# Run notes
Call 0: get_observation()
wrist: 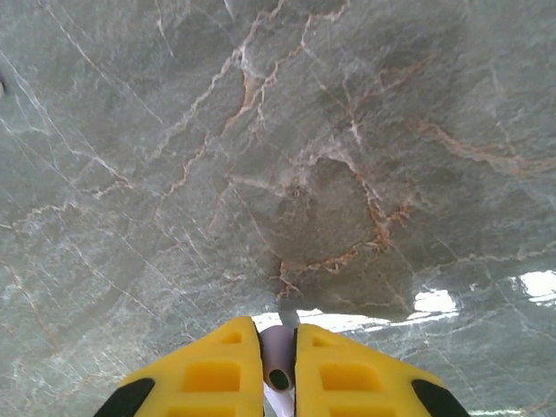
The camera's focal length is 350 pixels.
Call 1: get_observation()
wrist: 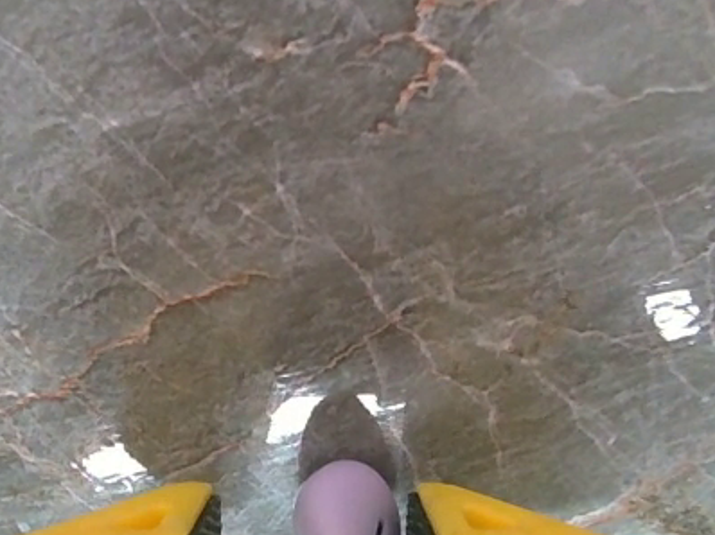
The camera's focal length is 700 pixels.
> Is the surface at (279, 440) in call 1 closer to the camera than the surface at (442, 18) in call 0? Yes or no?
no
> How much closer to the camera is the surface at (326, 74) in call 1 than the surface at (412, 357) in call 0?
1.0 inches
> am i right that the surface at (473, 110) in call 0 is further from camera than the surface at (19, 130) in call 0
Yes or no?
no
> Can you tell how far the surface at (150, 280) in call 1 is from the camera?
3.3 inches
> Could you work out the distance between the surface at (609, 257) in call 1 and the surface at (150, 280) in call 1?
2.1 inches
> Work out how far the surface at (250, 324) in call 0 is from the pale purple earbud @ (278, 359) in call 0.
0.4 inches
